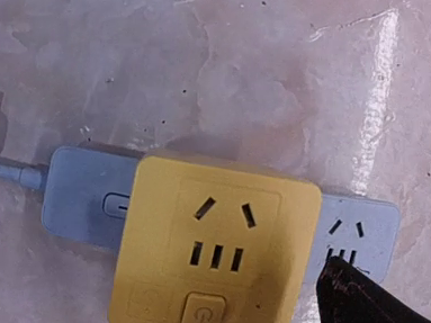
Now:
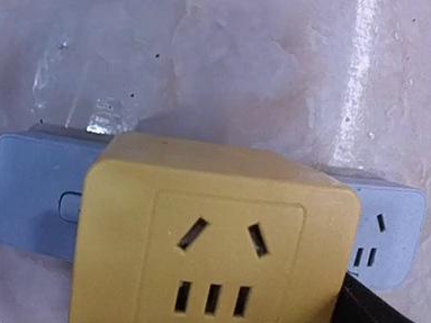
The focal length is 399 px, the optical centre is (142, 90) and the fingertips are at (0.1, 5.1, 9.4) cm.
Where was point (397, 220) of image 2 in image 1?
[374, 228]
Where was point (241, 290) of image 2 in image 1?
[236, 251]
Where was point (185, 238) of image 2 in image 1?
[199, 211]
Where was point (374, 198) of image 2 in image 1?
[354, 209]
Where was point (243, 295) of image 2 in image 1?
[238, 255]
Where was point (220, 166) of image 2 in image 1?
[225, 167]
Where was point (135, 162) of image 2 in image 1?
[167, 158]
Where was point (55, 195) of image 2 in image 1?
[101, 195]
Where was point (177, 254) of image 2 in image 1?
[193, 222]
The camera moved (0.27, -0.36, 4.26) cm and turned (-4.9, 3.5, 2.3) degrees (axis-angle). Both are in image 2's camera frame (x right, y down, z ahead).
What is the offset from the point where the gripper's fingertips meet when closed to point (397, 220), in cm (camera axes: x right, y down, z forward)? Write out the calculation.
Match in image 1: (374, 228)
Lens distortion: noticeable, but triangulation still works here
With the camera's turn undone = (374, 228) rotated by (4.9, -3.5, -2.3) degrees = (342, 179)
Shift in x = 342 - 397 = -55 px
Pixels from centre = 342 - 142 = 200 px
Depth = (focal length * move right - pixels from centre * move ahead) / shift = (399 * 0.27 - 200 * 4.26) / (-55) = (107.73 - 852) / (-55) = -744.27 / (-55) = 13.5 cm
Right of the camera: about 10.6 cm
Down from the camera: about 5.3 cm
Offset = (right, down, depth) - fingertips = (10.6, 5.3, 13.5) - (0.1, 5.1, 9.4) = (10.5, 0.2, 4.1) cm
Between the fingers? no
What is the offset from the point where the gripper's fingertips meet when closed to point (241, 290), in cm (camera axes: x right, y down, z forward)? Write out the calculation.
Match in image 1: (236, 251)
Lens distortion: too large to triangulate
Depth: about 7.4 cm
Right of the camera: about 2.1 cm
Down from the camera: about 4.2 cm
Offset = (right, down, depth) - fingertips = (2.1, 4.2, 7.4) - (0.1, 5.1, 9.4) = (2.0, -0.9, -2.0) cm
Between the fingers? maybe
